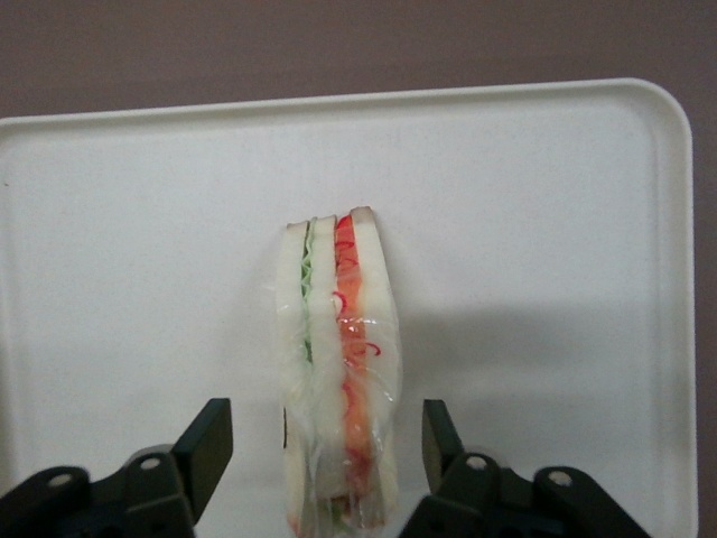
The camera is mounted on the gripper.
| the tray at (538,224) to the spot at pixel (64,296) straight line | 26 cm |
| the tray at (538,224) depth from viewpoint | 23 cm |
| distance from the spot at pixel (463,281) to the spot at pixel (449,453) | 13 cm |
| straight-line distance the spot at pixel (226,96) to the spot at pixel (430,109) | 11 cm |
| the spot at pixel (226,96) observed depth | 23 cm |
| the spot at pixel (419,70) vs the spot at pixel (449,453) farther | The spot at pixel (419,70) |
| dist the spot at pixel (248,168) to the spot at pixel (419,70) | 10 cm |
